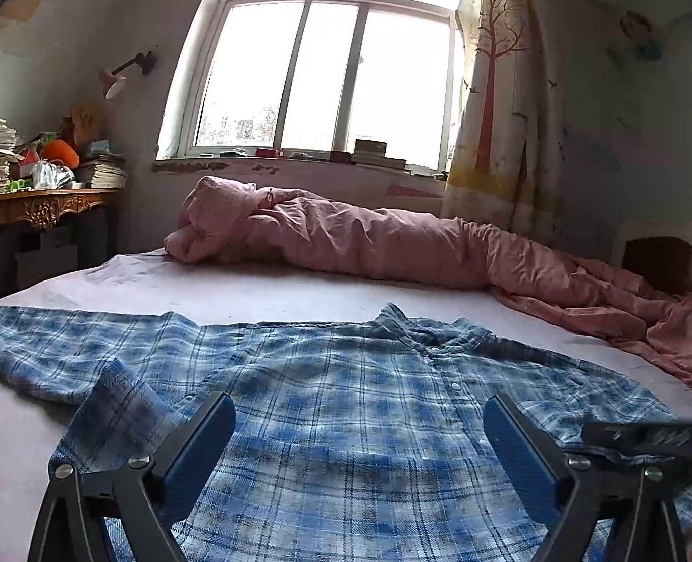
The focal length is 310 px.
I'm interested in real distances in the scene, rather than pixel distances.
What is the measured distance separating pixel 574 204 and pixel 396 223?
37.94 inches

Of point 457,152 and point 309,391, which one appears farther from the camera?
point 457,152

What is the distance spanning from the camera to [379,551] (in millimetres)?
114

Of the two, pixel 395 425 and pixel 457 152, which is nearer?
pixel 395 425

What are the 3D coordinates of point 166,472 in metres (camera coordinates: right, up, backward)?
(-0.047, -0.048, -0.058)

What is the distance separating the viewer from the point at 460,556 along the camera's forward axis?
10.6cm

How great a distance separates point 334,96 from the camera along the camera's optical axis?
121.4cm

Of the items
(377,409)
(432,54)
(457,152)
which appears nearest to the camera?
(377,409)

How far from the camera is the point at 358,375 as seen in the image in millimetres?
332

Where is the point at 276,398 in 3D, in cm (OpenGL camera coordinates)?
(-6.5, -10.8, -27.0)

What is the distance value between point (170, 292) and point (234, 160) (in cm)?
78.1

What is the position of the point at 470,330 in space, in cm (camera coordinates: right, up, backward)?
(19.6, -7.5, -45.8)

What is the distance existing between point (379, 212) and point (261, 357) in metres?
0.676

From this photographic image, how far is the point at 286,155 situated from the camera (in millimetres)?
1208

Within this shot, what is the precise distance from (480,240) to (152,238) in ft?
4.136

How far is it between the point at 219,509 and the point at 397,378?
247mm

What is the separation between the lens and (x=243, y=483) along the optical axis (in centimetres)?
15.2

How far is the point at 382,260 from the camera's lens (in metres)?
0.821

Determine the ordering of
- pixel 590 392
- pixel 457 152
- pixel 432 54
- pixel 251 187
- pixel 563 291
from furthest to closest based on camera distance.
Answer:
1. pixel 432 54
2. pixel 457 152
3. pixel 251 187
4. pixel 563 291
5. pixel 590 392

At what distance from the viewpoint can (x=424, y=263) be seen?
0.839 meters

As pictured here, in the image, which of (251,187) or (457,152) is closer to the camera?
(251,187)

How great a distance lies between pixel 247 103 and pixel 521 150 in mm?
1168

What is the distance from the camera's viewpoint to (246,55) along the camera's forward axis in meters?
1.158
